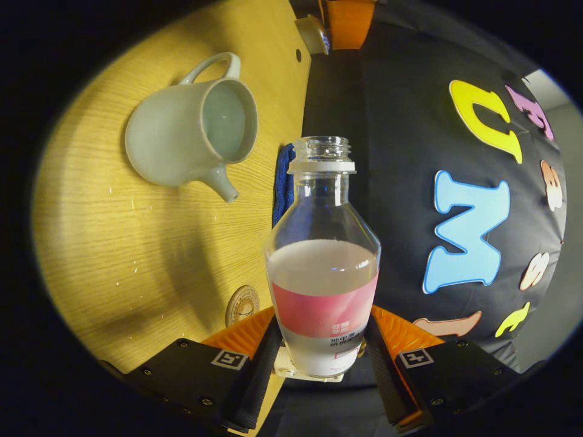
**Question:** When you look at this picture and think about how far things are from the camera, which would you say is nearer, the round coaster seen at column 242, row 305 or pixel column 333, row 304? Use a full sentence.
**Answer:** Of the round coaster seen at column 242, row 305 and pixel column 333, row 304, the one in front from the camera's view is pixel column 333, row 304.

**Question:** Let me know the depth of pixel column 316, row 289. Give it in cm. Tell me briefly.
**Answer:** Measured from the camera, pixel column 316, row 289 is 6.6cm away.

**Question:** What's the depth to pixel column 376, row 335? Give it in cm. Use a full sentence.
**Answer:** Looking through the camera, pixel column 376, row 335 is about 8.0cm away.

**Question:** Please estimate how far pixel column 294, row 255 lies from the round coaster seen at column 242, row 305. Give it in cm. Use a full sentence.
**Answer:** distance from pixel column 294, row 255 to the round coaster seen at column 242, row 305 is roughly 20.8cm

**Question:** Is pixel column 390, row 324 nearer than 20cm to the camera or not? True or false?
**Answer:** true

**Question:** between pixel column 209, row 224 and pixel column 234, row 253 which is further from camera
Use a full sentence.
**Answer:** Of the two, pixel column 209, row 224 and pixel column 234, row 253, the farther is pixel column 234, row 253.

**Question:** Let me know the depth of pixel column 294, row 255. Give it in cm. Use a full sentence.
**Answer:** In this image, the depth of pixel column 294, row 255 is roughly 7.1cm.

